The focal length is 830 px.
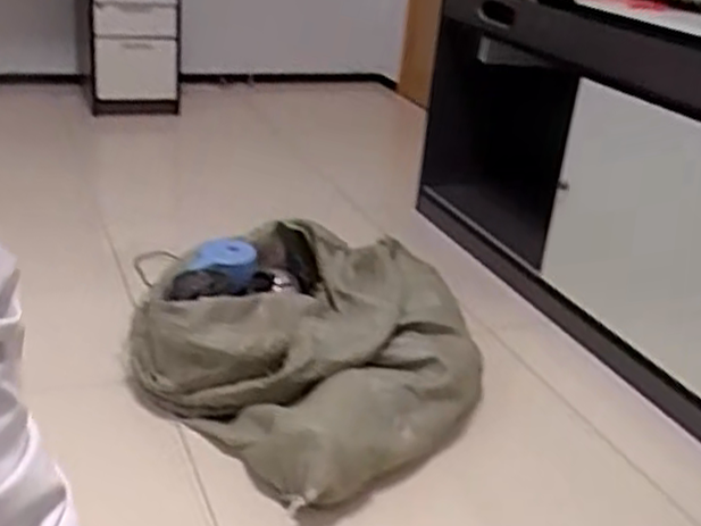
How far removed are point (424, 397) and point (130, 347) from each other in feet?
1.800

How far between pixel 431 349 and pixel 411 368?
75 millimetres

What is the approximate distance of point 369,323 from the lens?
1.508 meters

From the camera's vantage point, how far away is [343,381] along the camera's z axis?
4.607ft

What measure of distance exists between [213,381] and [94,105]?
1538 millimetres

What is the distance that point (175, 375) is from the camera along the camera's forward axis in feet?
4.679

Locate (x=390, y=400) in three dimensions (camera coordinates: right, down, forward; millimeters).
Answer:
(67, 231, 1399)

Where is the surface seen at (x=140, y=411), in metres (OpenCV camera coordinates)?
(-0.382, 0.271, 1.503)

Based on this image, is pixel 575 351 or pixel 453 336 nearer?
pixel 453 336

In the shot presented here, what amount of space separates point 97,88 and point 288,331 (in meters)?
1.631

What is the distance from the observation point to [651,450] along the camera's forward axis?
5.276ft

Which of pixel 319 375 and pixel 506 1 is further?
pixel 506 1

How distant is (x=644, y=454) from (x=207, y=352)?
0.862m

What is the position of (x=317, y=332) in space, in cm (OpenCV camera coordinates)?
(-5.9, 12.4, 148.8)

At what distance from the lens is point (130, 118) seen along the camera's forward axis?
8.375 ft

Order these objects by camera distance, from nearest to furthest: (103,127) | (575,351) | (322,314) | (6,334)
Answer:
(6,334) → (322,314) → (575,351) → (103,127)

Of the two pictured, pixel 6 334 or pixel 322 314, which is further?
pixel 322 314

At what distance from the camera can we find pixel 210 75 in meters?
2.705

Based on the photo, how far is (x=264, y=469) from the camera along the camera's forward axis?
4.405 ft

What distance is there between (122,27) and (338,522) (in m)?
1.852

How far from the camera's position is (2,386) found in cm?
31.9

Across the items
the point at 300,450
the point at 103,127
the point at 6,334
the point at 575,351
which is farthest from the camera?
the point at 103,127

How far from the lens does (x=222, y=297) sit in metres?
1.436
